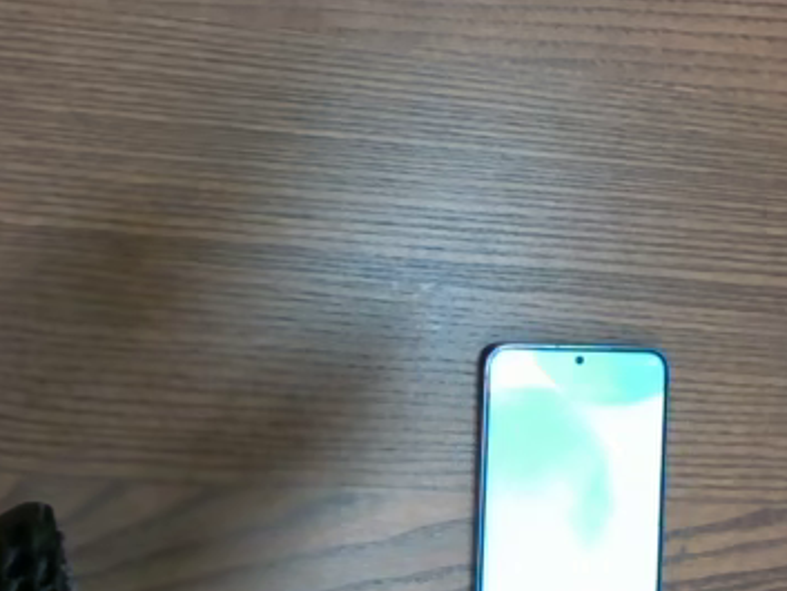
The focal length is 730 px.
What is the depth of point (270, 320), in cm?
27.0
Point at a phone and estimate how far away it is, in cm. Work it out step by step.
Position in the image: (574, 398)
Edges: (480, 514), (660, 519)
Apparent size = sqrt((660 - 480)^2 + (519 - 514)^2) = 180 px
Actual size ≈ 7.4 cm
Distance from the camera = focal length * actual size / apparent size = 730 * 7.4 / 180 = 30.0 cm
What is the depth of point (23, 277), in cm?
25.6
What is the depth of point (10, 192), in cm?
25.5
